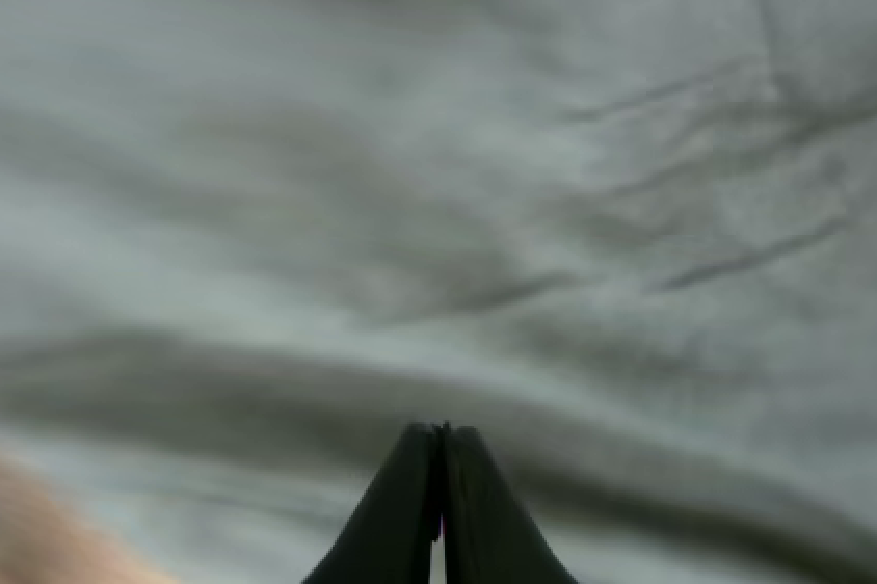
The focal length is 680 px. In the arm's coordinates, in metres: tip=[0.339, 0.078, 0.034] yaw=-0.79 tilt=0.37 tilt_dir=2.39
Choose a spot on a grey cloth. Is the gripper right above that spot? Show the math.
Grey cloth: pixel (568, 140)
Going straight down, the gripper lands at: (533, 277)
Error right in the image ≈ 0.004 m
Error up in the image ≈ 0.030 m
Image right, in the arm's axes = (cos(yaw), sin(yaw)) = (cos(-0.79), sin(-0.79)) = (0.704, -0.710)
Image up, in the arm's axes = (-sin(yaw), cos(yaw)) = (0.710, 0.704)
Move = error right · image right + error up · image up = 0.004 · (0.704, -0.710) + 0.030 · (0.710, 0.704) = (0.024, 0.018) m
Target = tip + move = (0.339, 0.078) + (0.024, 0.018) = (0.363, 0.096) m
Distance to move = √(0.024² + 0.018²) = 0.030 m
Lined up (within 0.02 m)? 0.030 ≥ 0.02, so no
